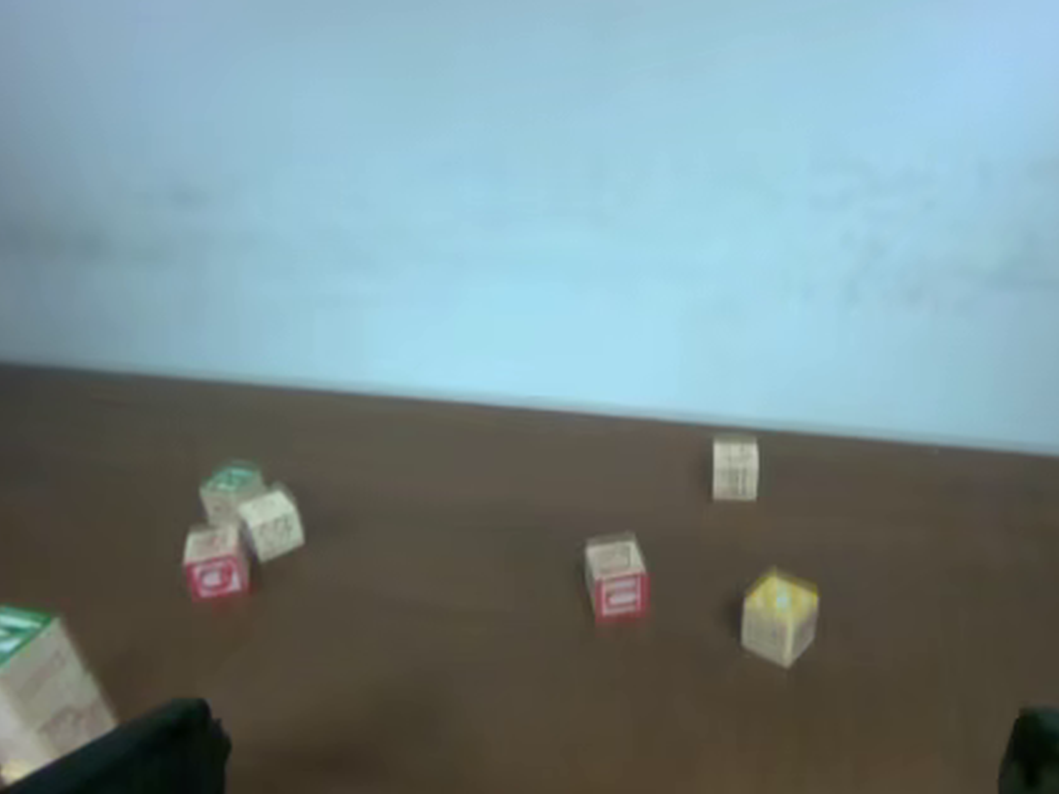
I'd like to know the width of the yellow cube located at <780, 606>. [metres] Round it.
0.04

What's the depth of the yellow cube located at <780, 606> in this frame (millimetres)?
431

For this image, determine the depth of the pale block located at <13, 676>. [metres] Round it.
0.29

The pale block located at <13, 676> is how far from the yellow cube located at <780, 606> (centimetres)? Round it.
33

